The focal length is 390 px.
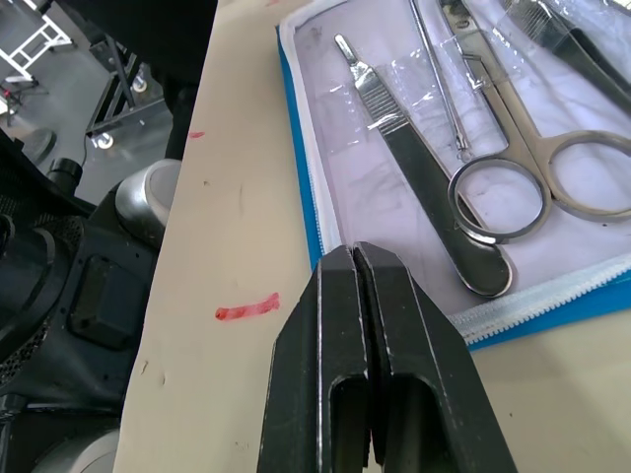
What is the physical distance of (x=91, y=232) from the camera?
268 mm

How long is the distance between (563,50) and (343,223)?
89 millimetres

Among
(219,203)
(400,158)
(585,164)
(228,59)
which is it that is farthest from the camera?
(228,59)

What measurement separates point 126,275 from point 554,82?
264mm

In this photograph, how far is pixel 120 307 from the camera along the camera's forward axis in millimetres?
253

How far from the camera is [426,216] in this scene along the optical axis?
10.5cm

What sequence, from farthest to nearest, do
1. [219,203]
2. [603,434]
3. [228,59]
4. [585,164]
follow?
1. [228,59]
2. [219,203]
3. [585,164]
4. [603,434]

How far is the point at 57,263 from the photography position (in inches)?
9.42

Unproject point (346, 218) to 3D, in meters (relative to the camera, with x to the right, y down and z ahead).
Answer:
(0.009, -0.005, 0.117)

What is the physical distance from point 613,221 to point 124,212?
34.0 centimetres

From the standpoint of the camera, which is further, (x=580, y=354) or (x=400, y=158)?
(x=400, y=158)

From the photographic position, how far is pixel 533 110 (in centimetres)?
11.3

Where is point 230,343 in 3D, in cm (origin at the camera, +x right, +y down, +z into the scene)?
(-2.5, 3.1, 11.1)

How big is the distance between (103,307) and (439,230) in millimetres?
222

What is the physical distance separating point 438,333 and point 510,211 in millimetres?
48

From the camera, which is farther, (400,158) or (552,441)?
(400,158)

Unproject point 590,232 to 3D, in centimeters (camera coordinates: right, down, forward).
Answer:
(6.4, -0.1, 9.0)

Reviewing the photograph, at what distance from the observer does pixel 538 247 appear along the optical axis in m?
0.091

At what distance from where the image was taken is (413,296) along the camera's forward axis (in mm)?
77

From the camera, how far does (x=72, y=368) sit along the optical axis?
232 millimetres

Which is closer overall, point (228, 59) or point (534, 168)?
point (534, 168)

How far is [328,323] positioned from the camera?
0.065m

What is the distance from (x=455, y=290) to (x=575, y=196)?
0.125ft
